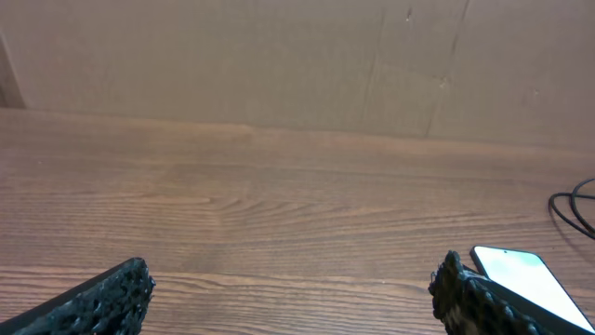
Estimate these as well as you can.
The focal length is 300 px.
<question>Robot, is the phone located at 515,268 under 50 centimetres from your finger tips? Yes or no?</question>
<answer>yes</answer>
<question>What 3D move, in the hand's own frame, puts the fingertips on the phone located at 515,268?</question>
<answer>23.5 centimetres right; 16.7 centimetres down; 17.2 centimetres forward</answer>
